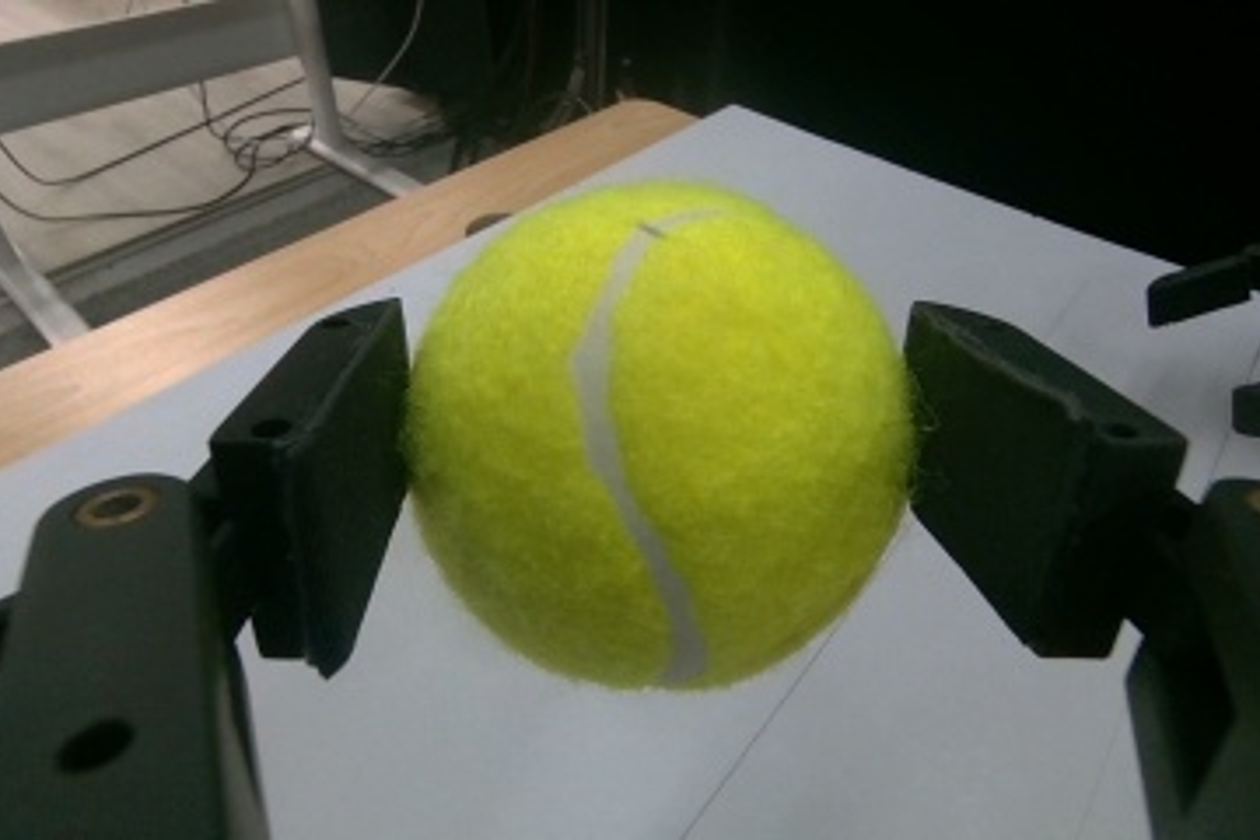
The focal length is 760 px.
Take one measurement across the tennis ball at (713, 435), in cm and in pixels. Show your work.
True size ≈ 6.7 cm
Opposite edges: (404, 435), (911, 435)
Size in the image = 911 - 404 = 507 px
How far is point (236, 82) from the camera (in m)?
2.271
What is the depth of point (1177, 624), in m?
0.072
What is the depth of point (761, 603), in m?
0.091
